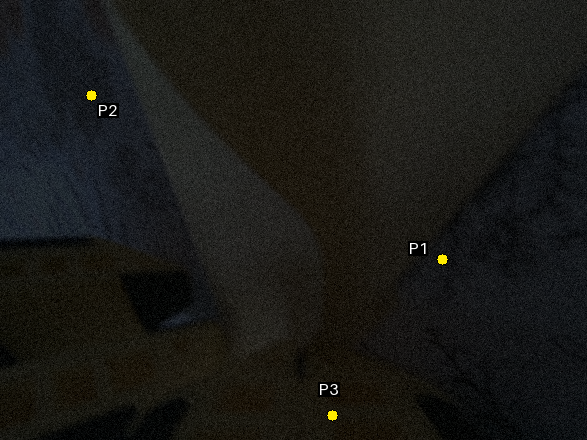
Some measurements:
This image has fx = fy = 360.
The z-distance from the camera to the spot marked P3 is 5.7 cm.
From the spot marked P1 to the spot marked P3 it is 3.2 cm.
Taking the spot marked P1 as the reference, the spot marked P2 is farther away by 7.9 cm.
